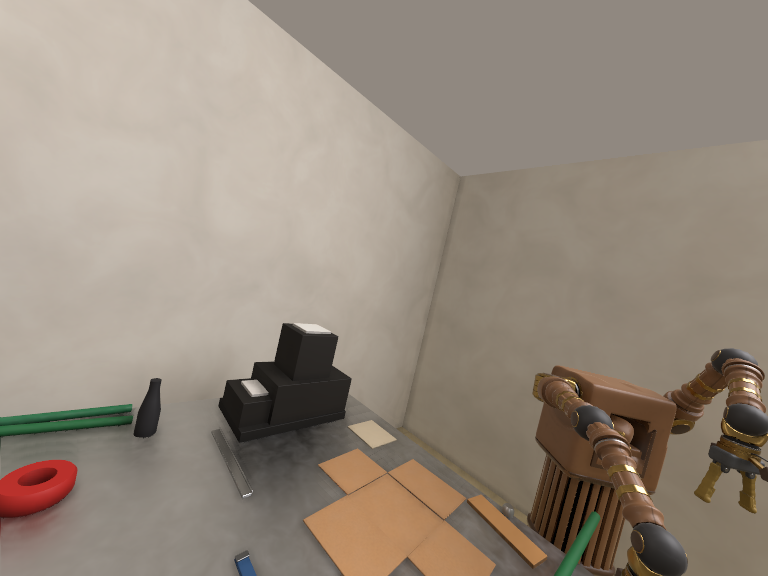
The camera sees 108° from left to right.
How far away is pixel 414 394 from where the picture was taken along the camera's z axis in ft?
9.335

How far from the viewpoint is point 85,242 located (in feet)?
3.789

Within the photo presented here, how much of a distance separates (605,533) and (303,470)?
43.87 inches

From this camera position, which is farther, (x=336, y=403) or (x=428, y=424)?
(x=428, y=424)

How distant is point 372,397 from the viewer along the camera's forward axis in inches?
98.86

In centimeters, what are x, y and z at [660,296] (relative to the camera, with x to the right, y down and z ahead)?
(166.6, 5.1, 170.6)

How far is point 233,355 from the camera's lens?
1.632 m

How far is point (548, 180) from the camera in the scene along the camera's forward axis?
224.6cm

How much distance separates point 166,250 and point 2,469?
91.5 cm

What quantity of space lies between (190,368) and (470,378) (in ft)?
6.734

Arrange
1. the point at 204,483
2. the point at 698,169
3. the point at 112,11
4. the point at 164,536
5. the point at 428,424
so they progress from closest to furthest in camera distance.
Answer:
1. the point at 164,536
2. the point at 204,483
3. the point at 112,11
4. the point at 698,169
5. the point at 428,424

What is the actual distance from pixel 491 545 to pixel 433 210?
2354 mm

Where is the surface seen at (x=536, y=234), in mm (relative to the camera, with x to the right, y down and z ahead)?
(1213, -425, 2251)

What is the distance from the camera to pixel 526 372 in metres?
2.159

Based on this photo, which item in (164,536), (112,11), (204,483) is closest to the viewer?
(164,536)

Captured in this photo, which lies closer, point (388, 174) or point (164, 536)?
point (164, 536)

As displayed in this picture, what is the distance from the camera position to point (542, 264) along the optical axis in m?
2.189

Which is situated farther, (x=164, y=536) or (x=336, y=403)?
(x=336, y=403)

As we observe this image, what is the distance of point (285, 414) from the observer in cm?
105.0

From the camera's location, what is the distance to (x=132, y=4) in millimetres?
1129

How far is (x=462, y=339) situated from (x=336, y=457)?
1823mm

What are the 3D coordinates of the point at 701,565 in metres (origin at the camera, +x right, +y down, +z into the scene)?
(1.635, 1.429, 1.458)

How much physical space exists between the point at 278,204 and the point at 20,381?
1292 millimetres
